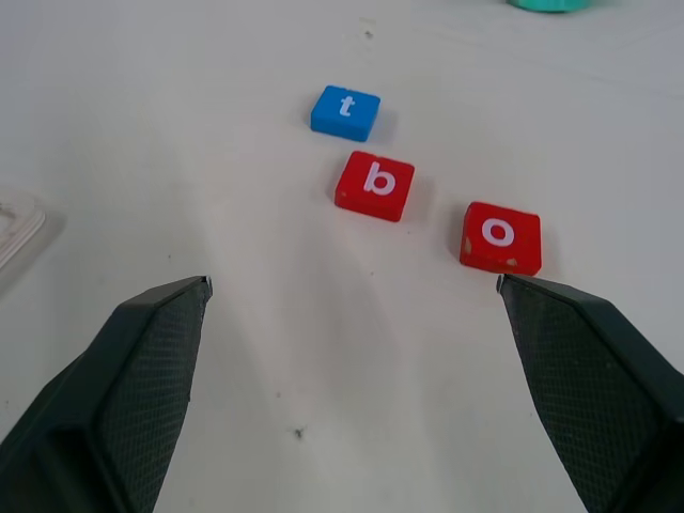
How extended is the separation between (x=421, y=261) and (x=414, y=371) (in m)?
0.05

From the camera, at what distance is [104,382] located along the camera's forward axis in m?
0.06

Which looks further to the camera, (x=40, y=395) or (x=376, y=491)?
(x=376, y=491)

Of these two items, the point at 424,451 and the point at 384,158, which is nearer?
the point at 424,451

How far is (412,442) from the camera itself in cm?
13.5

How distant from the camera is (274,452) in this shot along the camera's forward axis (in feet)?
0.43

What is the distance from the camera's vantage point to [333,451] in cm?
13.4

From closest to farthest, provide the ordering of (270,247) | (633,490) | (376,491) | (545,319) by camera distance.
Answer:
1. (633,490)
2. (545,319)
3. (376,491)
4. (270,247)

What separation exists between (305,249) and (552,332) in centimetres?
11.4

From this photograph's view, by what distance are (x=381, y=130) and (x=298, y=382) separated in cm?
13.9

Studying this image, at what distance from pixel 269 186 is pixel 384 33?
0.515 ft

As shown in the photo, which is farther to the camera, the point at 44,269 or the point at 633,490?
the point at 44,269

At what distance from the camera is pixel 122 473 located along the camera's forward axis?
6.2cm

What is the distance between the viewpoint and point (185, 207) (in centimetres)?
18.7

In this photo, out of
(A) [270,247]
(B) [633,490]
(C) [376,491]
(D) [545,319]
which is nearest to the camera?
(B) [633,490]

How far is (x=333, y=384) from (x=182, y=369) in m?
0.07

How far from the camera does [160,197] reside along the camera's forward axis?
0.621 ft

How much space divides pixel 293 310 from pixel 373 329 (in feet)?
0.10

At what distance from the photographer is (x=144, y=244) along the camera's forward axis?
0.17 meters

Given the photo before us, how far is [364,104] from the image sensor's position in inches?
8.75

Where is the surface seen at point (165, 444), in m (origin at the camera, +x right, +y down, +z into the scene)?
(-0.031, 0.035, 0.077)

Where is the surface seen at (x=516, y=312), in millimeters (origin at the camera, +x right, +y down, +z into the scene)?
(41, 13, 96)

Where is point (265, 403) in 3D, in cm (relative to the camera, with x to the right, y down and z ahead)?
(-2.4, 4.9, 14.1)
